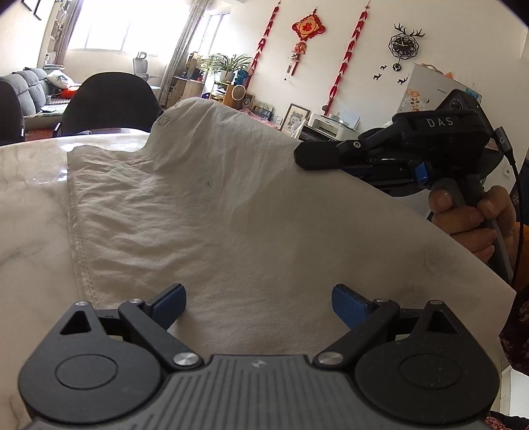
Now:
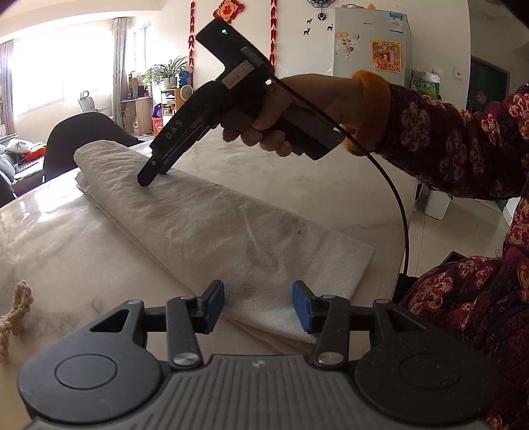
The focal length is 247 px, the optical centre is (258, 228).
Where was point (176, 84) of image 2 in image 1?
[232, 80]
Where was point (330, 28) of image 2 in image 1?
[400, 82]
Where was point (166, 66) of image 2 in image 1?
[228, 59]
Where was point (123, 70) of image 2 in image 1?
[186, 48]
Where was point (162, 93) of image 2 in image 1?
[215, 83]
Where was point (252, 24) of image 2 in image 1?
[326, 49]
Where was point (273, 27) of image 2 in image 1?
[345, 60]
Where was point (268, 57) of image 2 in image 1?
[331, 88]
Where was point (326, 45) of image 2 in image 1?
[392, 98]
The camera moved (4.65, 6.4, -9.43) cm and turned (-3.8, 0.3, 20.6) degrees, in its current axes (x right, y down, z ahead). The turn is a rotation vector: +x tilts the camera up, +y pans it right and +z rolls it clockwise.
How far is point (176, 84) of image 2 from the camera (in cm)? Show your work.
Match in image 1: (232, 80)
Lens distortion: too large to triangulate
Estimated depth ≈ 303.6 cm
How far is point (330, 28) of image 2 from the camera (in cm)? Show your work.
Match in image 1: (400, 82)
Lens distortion: too large to triangulate
Estimated depth ≈ 168.4 cm
